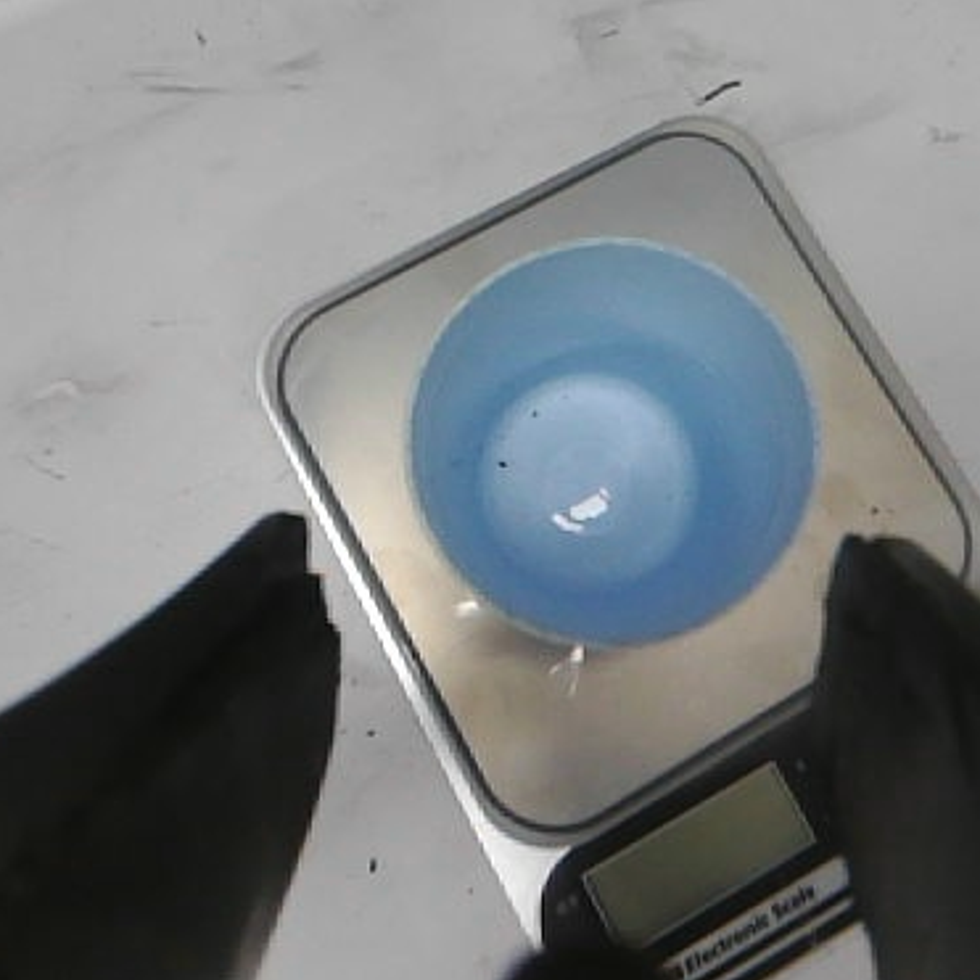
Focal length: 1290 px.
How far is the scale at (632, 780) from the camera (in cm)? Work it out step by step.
Real span ≈ 19.1 cm
Opposite edges: (490, 212), (852, 914)
Span in pixels = √((852 - 490)² + (914 - 212)²) = 790 px
Distance = focal length · real span / span in pixels = 1290 · 19.1 / 790 = 31.2 cm
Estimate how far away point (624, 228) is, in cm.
32.9
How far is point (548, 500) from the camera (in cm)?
31.0
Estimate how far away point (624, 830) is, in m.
0.311
